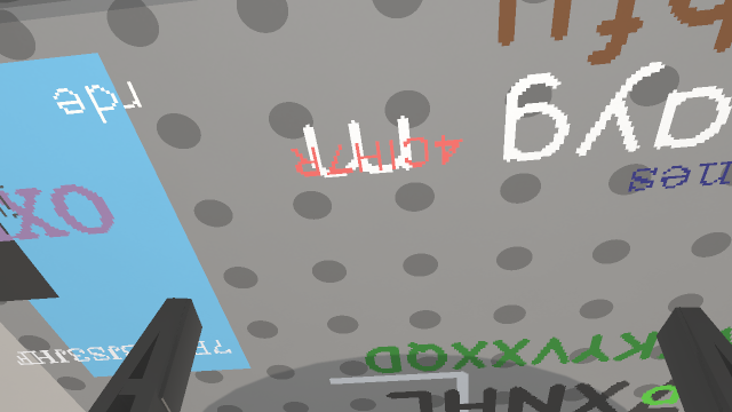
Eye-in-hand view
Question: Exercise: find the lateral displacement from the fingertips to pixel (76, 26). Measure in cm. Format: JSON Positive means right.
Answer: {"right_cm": -6.9}

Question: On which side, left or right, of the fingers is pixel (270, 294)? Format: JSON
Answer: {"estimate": "left"}

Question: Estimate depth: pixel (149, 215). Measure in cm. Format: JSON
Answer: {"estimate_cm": 14.2}

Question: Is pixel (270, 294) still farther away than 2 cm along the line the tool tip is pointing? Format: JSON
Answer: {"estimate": true}

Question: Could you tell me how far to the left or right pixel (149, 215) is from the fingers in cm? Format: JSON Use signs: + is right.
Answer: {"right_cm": -6.8}

